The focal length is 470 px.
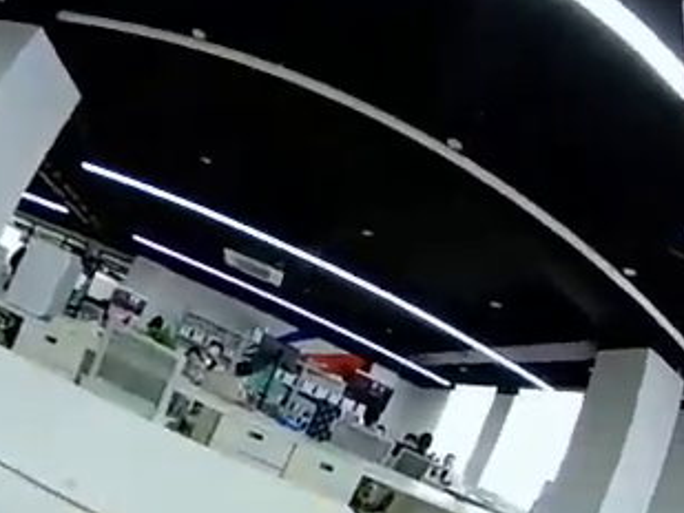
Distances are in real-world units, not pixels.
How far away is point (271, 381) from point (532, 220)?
274.2 cm

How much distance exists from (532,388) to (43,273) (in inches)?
206.14

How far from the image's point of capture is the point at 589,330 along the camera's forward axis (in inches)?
162.77

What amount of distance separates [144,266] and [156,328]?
2.143ft

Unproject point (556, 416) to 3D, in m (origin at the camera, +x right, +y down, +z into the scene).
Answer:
(2.631, 1.677, 4.892)

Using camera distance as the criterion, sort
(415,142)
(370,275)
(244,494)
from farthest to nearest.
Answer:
1. (370,275)
2. (415,142)
3. (244,494)

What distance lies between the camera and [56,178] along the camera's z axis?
13.854ft

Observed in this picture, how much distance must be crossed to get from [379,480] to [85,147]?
4.293m

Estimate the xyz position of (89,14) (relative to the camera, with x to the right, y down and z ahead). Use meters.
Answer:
(-1.578, -1.837, 2.638)

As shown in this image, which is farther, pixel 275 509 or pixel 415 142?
pixel 415 142

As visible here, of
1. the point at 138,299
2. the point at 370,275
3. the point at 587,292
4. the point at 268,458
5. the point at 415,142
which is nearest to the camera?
the point at 268,458

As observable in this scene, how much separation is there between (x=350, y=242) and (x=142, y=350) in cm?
278.9

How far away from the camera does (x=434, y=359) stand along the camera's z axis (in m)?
5.019

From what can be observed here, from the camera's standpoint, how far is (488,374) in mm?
5180

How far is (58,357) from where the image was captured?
6.751 ft

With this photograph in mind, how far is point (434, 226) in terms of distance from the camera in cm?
385.2

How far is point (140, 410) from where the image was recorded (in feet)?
6.789

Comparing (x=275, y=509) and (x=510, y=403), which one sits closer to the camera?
(x=275, y=509)

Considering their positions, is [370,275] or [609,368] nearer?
[609,368]

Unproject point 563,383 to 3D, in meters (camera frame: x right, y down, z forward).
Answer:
(2.740, 1.324, 5.055)

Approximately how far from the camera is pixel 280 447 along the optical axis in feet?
7.176

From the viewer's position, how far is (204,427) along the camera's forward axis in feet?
8.362

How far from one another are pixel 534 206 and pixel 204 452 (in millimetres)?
2690
